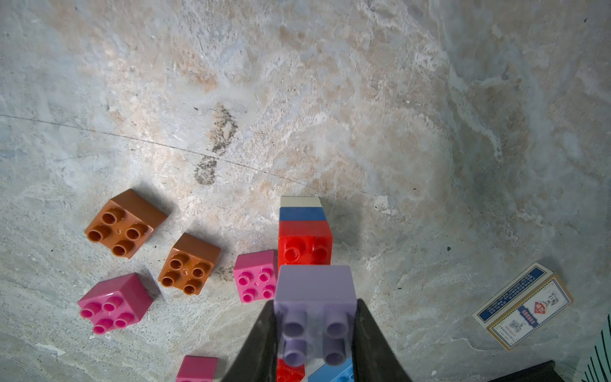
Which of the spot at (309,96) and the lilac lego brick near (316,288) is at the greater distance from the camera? The spot at (309,96)
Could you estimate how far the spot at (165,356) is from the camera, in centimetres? About 21.2 cm
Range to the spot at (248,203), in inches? About 6.7 in
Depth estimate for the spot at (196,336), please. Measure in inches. About 8.2 in
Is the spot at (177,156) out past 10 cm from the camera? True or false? True
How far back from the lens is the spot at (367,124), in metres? About 0.162 m
